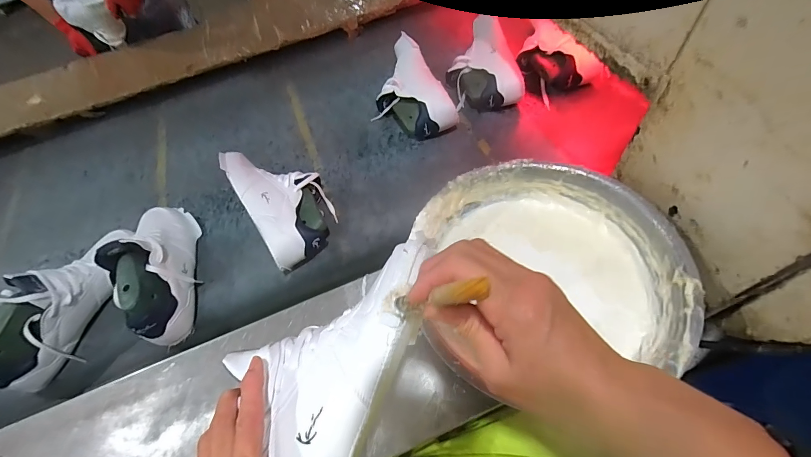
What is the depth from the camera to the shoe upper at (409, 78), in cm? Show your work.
Opposite edges: (403, 31), (373, 121)
Real span across the line of sight ~ 20.7 cm
Apparent span = sqrt((403 - 373)**2 + (121 - 31)**2) = 95 px
Focal length ~ 360 px
Distance from the camera = focal length * real span / apparent span = 360 * 20.7 / 95 = 78.4 cm
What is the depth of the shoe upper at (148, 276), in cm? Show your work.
Opposite edges: (157, 206), (157, 345)
Real span across the line of sight ~ 23.1 cm
Apparent span = 345 - 206 = 139 px
Distance from the camera = focal length * real span / apparent span = 360 * 23.1 / 139 = 59.8 cm
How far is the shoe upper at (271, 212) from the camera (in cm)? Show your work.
Opposite edges: (224, 151), (294, 270)
Real span across the line of sight ~ 24.8 cm
Apparent span = sqrt((294 - 224)**2 + (270 - 151)**2) = 138 px
Distance from the camera = focal length * real span / apparent span = 360 * 24.8 / 138 = 64.7 cm
